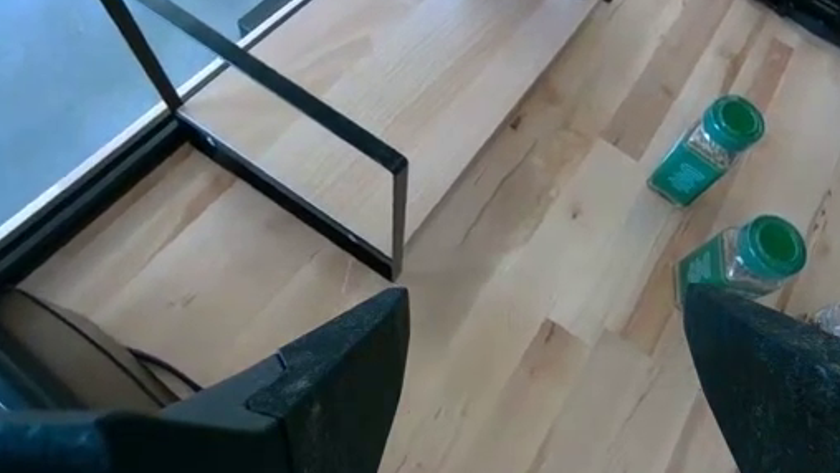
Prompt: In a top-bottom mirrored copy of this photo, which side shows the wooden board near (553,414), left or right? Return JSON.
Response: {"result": "right"}

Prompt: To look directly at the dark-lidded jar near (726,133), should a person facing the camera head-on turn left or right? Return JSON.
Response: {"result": "left"}

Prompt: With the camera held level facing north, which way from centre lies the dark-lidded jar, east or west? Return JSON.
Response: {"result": "east"}

